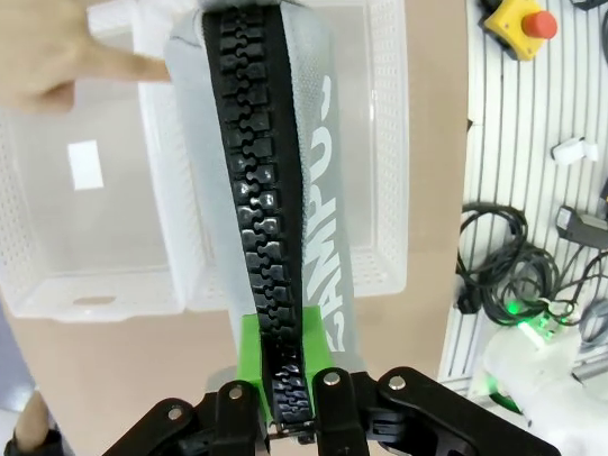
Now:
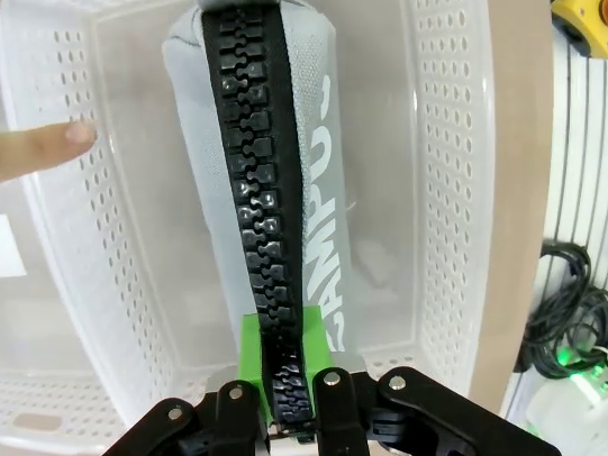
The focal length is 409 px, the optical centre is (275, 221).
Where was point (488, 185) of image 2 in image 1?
[406, 118]
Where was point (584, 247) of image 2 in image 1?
[522, 211]
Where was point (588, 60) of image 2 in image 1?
[519, 62]
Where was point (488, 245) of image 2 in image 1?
[409, 154]
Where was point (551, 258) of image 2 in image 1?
[492, 217]
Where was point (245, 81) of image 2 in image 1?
moved
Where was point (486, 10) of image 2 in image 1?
[404, 24]
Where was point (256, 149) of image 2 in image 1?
moved
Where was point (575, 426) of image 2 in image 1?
[524, 365]
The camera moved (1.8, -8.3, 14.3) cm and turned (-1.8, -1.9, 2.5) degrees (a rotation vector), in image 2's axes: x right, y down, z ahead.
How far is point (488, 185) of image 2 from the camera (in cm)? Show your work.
Same point in image 1: (406, 118)
Lens distortion: too large to triangulate
Depth by eye ~ 16.8 cm
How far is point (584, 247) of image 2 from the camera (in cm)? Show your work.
Same point in image 1: (522, 211)
Lens distortion: too large to triangulate
Depth by eye ~ 41.2 cm
